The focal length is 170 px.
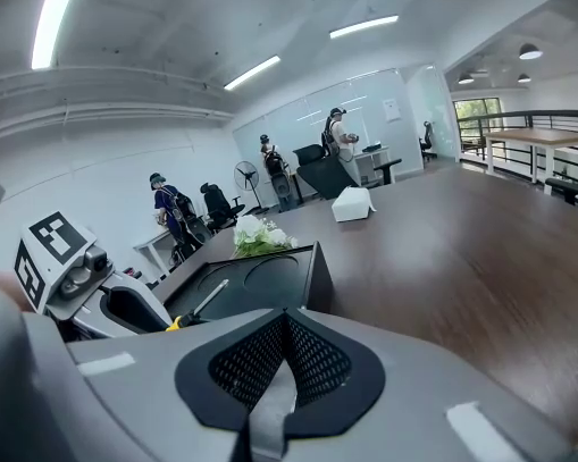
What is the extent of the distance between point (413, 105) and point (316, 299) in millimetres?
5048

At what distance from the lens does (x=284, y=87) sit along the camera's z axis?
3.255m

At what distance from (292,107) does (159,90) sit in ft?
9.130

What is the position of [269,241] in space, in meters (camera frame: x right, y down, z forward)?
(-0.049, 0.026, 0.429)

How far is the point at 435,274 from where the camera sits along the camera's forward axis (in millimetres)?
202

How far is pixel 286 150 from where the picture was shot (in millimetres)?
3824

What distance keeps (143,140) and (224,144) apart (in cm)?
214.2

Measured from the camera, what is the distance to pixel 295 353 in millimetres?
86

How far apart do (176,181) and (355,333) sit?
3.709 m

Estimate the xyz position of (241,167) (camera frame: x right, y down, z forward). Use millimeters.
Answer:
(-1252, -1670, 4243)

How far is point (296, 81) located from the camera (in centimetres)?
311.8

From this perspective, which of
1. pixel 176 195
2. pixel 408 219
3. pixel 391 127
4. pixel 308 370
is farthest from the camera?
pixel 391 127

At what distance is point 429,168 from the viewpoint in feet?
9.790

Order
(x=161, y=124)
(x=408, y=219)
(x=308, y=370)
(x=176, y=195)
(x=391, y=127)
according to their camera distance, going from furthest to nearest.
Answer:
(x=391, y=127) > (x=161, y=124) > (x=176, y=195) > (x=408, y=219) > (x=308, y=370)

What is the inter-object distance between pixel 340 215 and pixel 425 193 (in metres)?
0.284

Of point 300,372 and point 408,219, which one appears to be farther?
point 408,219

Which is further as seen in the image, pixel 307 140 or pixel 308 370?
pixel 307 140

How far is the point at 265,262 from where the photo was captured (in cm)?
27.5

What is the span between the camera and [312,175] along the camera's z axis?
1.338m

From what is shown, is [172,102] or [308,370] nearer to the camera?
[308,370]

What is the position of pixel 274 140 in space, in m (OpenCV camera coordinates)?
(-0.354, -2.192, 3.822)

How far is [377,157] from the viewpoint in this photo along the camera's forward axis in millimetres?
3072

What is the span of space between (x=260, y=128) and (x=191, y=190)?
2.229 m
